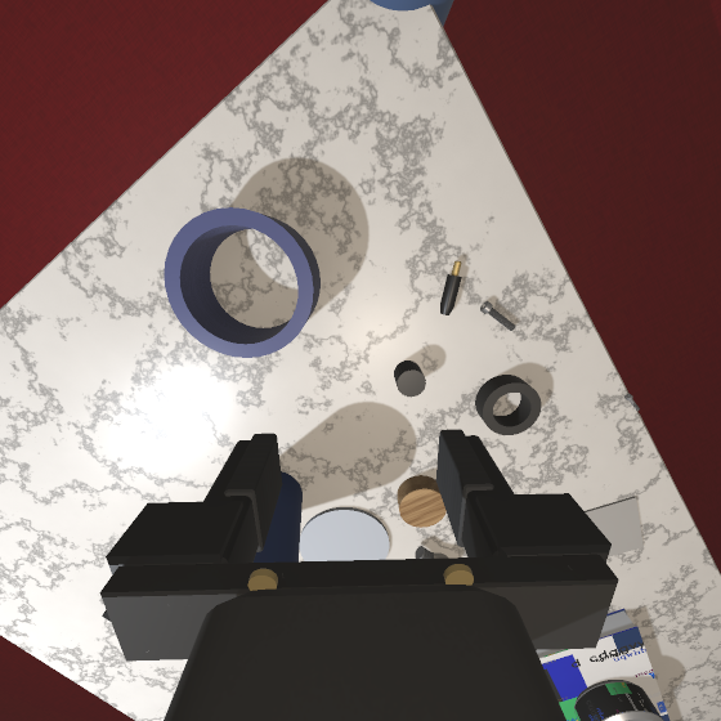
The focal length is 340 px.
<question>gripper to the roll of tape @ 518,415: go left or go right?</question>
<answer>right</answer>
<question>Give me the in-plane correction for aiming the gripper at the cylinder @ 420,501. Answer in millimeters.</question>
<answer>58 mm to the right, 161 mm down</answer>
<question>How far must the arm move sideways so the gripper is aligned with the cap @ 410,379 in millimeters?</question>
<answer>42 mm to the right</answer>
